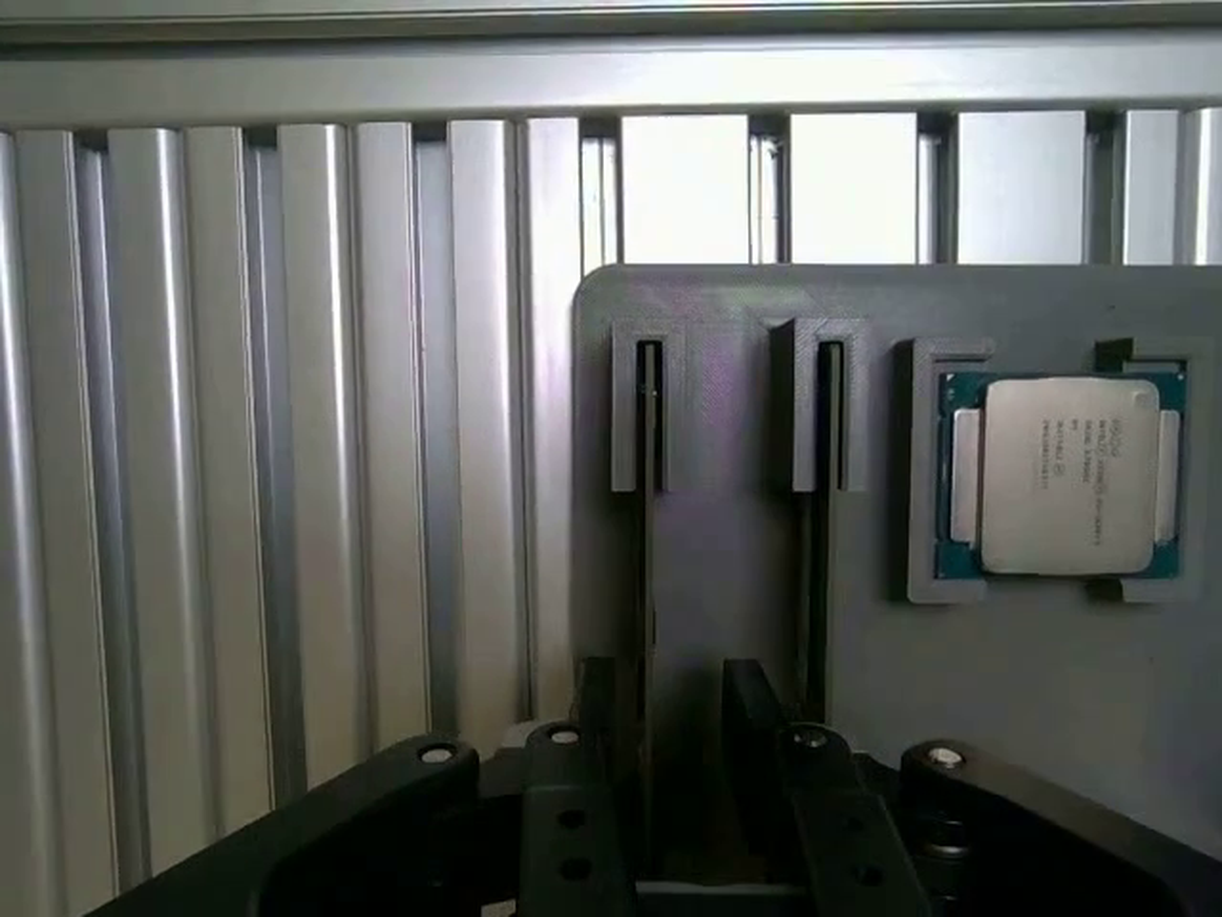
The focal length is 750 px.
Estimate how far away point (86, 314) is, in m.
0.18
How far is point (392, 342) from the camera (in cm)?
18.0
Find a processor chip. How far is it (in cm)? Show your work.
Pixel: (1072, 440)
Edge pixels: (1070, 377), (1070, 574)
Apparent span = 574 - 377 = 197 px
Real span ≈ 4.2 cm
Depth = focal length · real span / apparent span = 750 · 4.2 / 197 = 16.0 cm
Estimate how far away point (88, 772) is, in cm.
18.5
